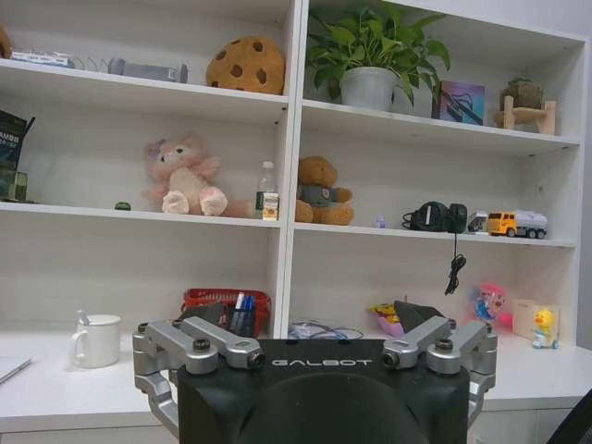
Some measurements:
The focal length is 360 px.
Measure how far the pink plush toy at [186, 178] and the white mug at [95, 341] are from each other. Round it.
Answer:
about 0.50 m
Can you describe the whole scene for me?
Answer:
A white shelving unit holds plush toys, a potted plant, a bottle, a toy truck and other small items. Below the shelves is a white counter with a mug, a red basket and some colourful toys. In front is a black and silver robot part marked GALBOT.
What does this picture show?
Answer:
It shows part of a robot in front of white shelves filled with toys, a plant and various small items.
What's the distance to the white mug at [95, 341] from the camera position? Round it.
Answer:
about 0.77 m
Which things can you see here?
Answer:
There are plush toys, a leafy potted plant, a bottle, a toy truck, a white mug, a red basket, pens and part of a robot.
